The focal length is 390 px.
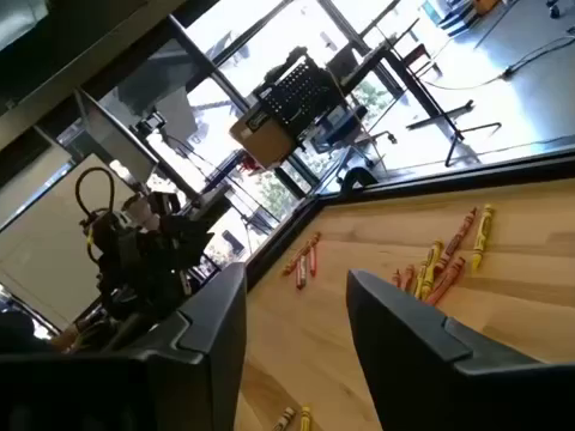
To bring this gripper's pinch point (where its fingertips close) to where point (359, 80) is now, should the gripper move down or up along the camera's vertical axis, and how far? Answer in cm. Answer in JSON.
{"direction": "up", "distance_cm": 95.2}

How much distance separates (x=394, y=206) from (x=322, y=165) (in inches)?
124.96

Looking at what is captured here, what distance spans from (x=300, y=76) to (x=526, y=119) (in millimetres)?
1344

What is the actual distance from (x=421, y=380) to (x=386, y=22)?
178.36 inches

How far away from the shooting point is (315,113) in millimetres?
2494

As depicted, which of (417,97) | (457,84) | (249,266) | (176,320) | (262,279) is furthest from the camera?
(457,84)

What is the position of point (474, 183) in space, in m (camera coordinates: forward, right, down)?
(0.482, 0.226, -0.038)

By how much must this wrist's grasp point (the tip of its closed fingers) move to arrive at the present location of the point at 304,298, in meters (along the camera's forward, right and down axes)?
(0.471, 0.020, 0.105)

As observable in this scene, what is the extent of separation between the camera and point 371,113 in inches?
143.04

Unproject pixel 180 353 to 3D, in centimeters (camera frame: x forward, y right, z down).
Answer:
(5.9, -1.7, 2.1)

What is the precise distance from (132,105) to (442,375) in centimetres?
396.0

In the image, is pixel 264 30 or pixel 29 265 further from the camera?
pixel 264 30

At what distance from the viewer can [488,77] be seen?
10.431ft

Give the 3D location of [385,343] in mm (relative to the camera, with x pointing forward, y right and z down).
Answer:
(82, 20, 27)

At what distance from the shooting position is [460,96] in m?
3.278

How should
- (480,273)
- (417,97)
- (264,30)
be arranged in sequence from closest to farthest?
1. (480,273)
2. (417,97)
3. (264,30)

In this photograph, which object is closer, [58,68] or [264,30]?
[58,68]

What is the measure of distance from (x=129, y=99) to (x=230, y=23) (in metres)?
1.235

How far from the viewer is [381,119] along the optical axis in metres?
3.669

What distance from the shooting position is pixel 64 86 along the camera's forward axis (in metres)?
3.309

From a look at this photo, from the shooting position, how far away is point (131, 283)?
21.79 inches

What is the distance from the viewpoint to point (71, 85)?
3.331 m

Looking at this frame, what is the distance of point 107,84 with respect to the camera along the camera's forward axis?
3510 mm

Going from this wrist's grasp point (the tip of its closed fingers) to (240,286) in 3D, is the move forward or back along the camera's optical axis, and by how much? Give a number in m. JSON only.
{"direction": "back", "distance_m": 0.020}

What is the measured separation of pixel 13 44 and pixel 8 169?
1.055 metres

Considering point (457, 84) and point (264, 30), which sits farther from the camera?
point (264, 30)

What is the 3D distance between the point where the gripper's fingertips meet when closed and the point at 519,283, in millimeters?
286
